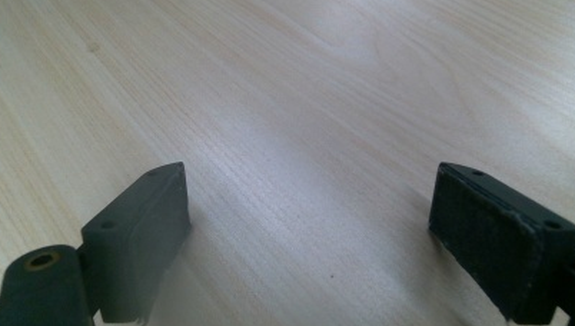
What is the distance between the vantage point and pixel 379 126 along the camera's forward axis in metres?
0.12

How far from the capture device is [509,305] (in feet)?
0.21

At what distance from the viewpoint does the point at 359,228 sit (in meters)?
0.10

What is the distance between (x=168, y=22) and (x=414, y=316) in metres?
0.16

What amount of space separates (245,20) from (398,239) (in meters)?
0.12

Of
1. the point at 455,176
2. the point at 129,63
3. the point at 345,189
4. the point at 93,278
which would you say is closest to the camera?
the point at 93,278

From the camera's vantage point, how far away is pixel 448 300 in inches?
3.64

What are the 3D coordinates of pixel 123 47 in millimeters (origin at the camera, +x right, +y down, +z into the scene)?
(-77, -54, 142)

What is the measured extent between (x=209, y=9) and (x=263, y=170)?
0.10 m

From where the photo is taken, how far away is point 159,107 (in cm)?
12.6

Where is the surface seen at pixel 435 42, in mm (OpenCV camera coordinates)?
(69, -56, 145)

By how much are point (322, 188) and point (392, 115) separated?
0.143 ft

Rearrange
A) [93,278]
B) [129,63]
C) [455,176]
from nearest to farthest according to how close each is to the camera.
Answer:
[93,278] < [455,176] < [129,63]

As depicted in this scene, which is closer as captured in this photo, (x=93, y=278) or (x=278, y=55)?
(x=93, y=278)

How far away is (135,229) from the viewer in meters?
0.06

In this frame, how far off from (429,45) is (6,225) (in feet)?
0.60

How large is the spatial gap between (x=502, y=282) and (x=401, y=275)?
32 millimetres

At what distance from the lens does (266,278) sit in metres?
0.10

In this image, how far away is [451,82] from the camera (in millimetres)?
134

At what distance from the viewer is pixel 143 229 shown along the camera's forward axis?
0.07m

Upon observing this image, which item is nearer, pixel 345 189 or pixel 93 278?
pixel 93 278

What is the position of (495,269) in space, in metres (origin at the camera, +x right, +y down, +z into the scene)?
(0.046, 0.023, 0.069)

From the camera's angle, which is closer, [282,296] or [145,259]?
[145,259]
